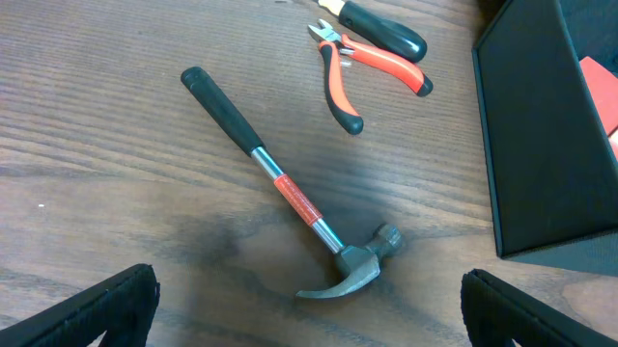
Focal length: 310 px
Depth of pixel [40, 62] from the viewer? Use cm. Roughly 22.0 cm
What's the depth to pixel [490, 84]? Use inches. Roughly 9.1 in
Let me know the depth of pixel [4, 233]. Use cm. Roughly 17.0 cm
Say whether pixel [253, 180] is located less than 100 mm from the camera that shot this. No
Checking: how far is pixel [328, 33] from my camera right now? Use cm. Roughly 24.6 cm
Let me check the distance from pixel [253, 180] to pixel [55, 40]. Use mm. Roughly 188 mm
